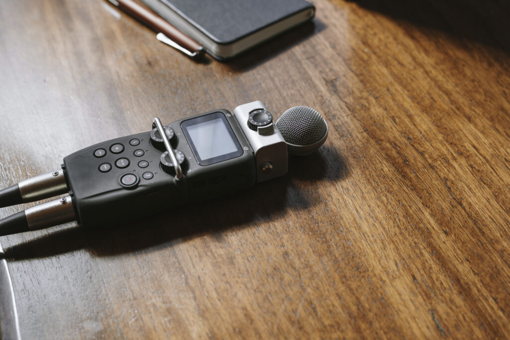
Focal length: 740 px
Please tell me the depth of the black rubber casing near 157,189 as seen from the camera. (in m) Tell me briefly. Depth: 0.53 meters.
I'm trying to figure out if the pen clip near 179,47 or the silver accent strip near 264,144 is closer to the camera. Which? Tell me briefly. The silver accent strip is nearer.
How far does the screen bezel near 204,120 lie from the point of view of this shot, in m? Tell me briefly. Its depth is about 0.57 meters.
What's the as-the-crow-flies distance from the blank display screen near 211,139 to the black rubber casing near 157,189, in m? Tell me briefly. Somewhere around 0.06 meters.
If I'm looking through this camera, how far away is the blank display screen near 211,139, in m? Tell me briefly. Looks like 0.56 meters.
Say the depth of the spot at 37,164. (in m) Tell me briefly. Depth: 0.59 meters.
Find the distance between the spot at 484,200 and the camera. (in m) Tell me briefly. 0.57 meters or so.
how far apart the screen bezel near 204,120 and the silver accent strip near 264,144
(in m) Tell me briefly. I'd say 0.06 meters.
